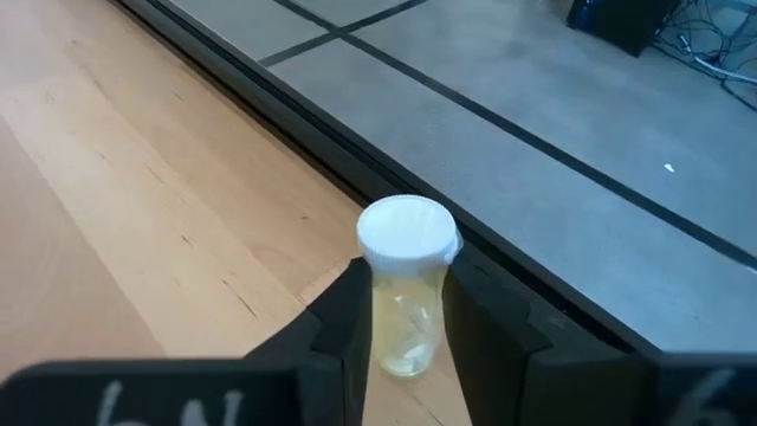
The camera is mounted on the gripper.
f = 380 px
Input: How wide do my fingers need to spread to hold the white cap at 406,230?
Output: About 0.027 m
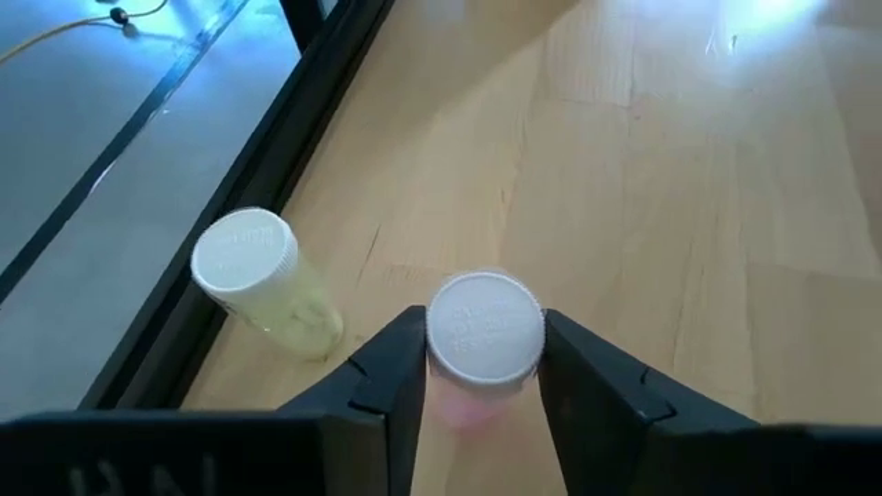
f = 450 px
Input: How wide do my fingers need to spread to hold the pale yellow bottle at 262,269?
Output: About 0.026 m
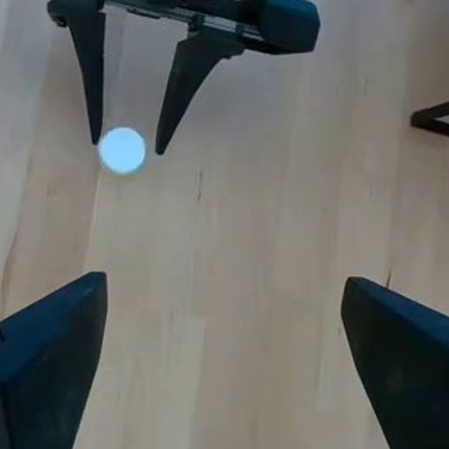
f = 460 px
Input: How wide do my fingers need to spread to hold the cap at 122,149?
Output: About 0.028 m
